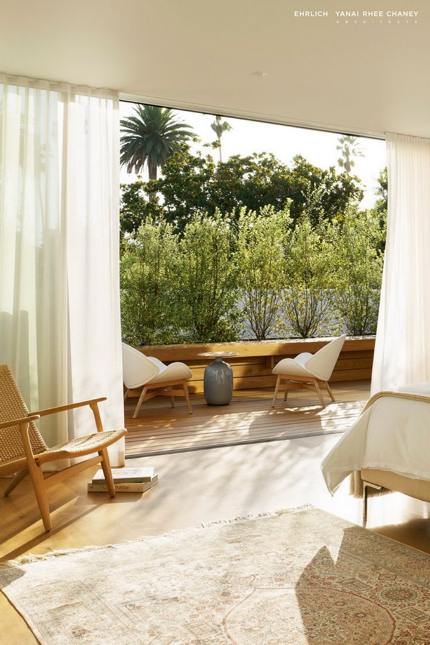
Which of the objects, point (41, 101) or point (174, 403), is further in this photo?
point (174, 403)

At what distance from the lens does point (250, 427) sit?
229 inches

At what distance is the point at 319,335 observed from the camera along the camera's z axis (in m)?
10.0

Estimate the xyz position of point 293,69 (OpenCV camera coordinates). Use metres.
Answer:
(0.55, -1.78, 4.30)

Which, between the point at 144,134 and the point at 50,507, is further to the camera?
the point at 144,134

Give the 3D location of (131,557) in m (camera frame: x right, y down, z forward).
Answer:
(-0.39, 1.09, 2.83)

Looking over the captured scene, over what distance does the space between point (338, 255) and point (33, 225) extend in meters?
6.57

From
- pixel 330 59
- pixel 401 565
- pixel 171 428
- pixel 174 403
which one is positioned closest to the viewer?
pixel 401 565

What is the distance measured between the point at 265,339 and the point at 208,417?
3310 mm

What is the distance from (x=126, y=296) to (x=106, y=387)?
4.36 meters

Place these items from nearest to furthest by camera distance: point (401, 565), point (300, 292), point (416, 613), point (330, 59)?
point (416, 613), point (401, 565), point (330, 59), point (300, 292)

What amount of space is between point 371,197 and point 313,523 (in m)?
9.65

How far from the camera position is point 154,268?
8.76 meters

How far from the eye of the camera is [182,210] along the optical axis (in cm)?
1117

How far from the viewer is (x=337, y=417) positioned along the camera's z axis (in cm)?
626

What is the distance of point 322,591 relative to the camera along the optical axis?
2.44 meters

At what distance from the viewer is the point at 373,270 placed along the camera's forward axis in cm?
1012

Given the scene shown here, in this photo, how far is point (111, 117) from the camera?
4609 mm

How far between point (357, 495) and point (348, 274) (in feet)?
22.3

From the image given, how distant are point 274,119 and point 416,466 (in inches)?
140

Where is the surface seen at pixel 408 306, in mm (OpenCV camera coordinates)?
(1965, -164, 6219)

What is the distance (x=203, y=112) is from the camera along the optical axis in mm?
5219

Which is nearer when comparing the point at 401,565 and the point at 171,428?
the point at 401,565
